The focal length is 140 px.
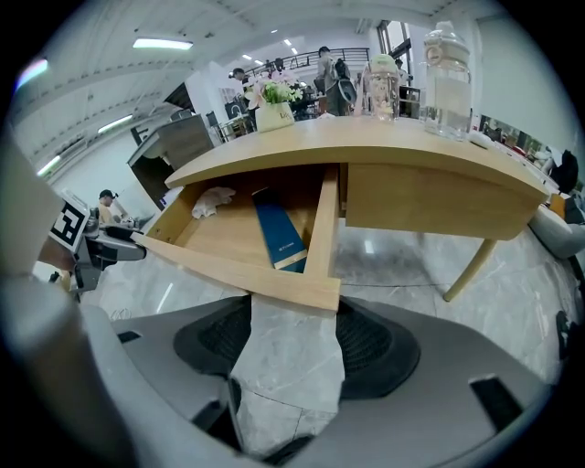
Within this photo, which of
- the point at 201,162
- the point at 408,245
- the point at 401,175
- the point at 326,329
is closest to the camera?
the point at 401,175

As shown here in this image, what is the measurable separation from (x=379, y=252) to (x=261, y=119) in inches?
25.05

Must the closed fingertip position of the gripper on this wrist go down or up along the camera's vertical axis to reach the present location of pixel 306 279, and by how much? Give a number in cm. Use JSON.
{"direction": "up", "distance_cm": 2.5}

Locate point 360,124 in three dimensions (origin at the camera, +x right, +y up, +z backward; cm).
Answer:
(12.8, 19.8, -20.5)

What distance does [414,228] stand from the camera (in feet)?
0.548

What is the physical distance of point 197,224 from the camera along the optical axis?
0.905ft

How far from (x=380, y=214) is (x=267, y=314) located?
0.458 metres

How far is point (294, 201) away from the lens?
23.2cm

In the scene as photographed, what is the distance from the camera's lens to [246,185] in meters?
0.324

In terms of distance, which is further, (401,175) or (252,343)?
(252,343)

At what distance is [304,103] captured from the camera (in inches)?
106.93

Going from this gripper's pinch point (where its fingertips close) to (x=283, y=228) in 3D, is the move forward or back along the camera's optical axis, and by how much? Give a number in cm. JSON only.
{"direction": "forward", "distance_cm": 7.2}

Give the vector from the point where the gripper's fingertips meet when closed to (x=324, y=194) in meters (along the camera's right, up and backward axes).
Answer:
(0.040, 0.089, -0.026)

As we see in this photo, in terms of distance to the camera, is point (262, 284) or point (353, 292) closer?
point (262, 284)

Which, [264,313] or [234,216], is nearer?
[234,216]

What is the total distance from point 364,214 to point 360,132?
0.108 metres

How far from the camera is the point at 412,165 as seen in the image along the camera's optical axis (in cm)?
9.8

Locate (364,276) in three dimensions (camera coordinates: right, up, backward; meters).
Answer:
(0.260, -0.166, -0.451)

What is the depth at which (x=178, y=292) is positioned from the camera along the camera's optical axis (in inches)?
21.83

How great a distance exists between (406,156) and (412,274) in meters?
0.513

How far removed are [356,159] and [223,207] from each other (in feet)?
0.911

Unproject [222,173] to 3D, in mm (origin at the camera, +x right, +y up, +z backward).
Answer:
(-95, 78, -169)

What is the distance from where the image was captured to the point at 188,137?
79.5 centimetres

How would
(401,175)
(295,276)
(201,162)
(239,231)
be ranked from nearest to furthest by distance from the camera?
1. (295,276)
2. (401,175)
3. (239,231)
4. (201,162)

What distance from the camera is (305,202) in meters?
0.223

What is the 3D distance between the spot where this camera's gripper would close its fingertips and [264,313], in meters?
0.415

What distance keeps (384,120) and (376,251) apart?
45.7 cm
